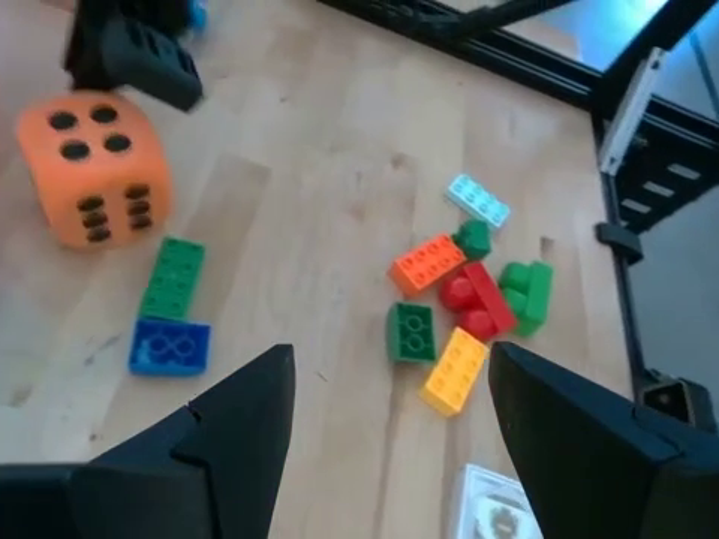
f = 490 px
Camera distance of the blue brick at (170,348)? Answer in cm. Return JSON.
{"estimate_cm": 31.6}
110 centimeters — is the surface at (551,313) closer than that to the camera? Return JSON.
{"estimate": true}
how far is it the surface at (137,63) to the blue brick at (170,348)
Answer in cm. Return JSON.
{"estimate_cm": 17.3}
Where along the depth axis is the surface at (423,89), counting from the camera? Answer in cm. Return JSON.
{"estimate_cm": 57.2}
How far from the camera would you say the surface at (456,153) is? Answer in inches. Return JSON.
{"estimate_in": 21.0}
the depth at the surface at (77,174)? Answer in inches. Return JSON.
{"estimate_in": 11.4}
